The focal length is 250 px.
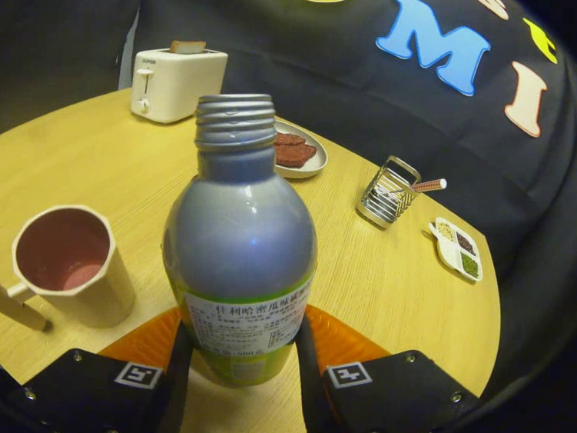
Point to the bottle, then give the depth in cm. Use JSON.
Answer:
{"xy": [240, 244], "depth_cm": 7.2}

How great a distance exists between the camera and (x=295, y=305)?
92 mm

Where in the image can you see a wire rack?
(387, 192)

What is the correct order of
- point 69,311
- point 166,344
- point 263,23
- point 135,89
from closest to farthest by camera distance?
point 166,344 → point 69,311 → point 135,89 → point 263,23

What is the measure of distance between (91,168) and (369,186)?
1.493ft

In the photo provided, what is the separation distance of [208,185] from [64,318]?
0.235m

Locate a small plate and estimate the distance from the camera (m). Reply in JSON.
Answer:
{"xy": [316, 161], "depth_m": 0.454}

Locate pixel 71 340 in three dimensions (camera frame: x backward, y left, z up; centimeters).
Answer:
(-13.7, 19.2, -13.8)

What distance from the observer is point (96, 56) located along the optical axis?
536 mm

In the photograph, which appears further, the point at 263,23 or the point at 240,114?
the point at 263,23

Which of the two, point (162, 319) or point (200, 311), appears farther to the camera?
point (162, 319)

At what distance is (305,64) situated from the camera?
1.861ft

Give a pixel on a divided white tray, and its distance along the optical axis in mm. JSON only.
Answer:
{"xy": [457, 249], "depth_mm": 404}

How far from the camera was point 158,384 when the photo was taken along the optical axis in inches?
2.27

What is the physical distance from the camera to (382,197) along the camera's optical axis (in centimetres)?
39.5

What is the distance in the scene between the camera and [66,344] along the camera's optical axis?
0.431 ft

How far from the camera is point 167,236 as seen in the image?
8.0 centimetres

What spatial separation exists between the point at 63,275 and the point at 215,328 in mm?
179

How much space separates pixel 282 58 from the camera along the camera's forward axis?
1.880 ft

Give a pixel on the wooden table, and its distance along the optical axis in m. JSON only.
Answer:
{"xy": [97, 161], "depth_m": 0.307}

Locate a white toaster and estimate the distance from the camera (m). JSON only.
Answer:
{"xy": [176, 84], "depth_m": 0.358}

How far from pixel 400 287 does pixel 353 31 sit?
0.664 metres

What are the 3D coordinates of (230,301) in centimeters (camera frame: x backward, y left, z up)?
(-7.6, 1.8, -3.2)
